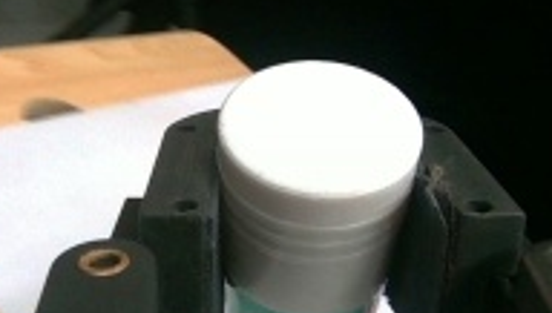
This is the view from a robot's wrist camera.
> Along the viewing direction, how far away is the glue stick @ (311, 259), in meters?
About 0.088 meters
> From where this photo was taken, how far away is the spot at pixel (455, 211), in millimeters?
About 79 millimeters
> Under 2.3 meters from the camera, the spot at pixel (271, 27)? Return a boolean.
True
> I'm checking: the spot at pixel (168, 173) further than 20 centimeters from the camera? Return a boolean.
False
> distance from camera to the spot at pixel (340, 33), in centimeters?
About 128.8 centimeters
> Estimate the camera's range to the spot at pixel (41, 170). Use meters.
About 0.364 meters
